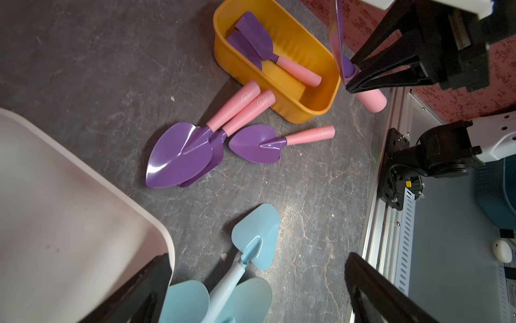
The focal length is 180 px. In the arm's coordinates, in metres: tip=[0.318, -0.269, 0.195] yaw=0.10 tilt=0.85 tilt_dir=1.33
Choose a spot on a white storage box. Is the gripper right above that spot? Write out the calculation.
White storage box: at (56, 223)
Going straight down, the gripper lands at: (210, 239)
Error right in the image ≈ -0.172 m
Error up in the image ≈ 0.019 m
Image right, in the arm's axes = (cos(yaw), sin(yaw)) = (cos(0.10), sin(0.10)) = (0.995, 0.100)
Image up, in the arm's axes = (-sin(yaw), cos(yaw)) = (-0.100, 0.995)
Move = error right × image right + error up × image up = -0.172 × (0.995, 0.100) + 0.019 × (-0.100, 0.995) = (-0.173, 0.002) m
Goal = tip + move = (0.318, -0.269) + (-0.173, 0.002) = (0.145, -0.267) m
Length of the move = √((-0.173)² + 0.002²) = 0.173 m
Lined up (within 0.02 m)? 0.173 ≥ 0.02, so no
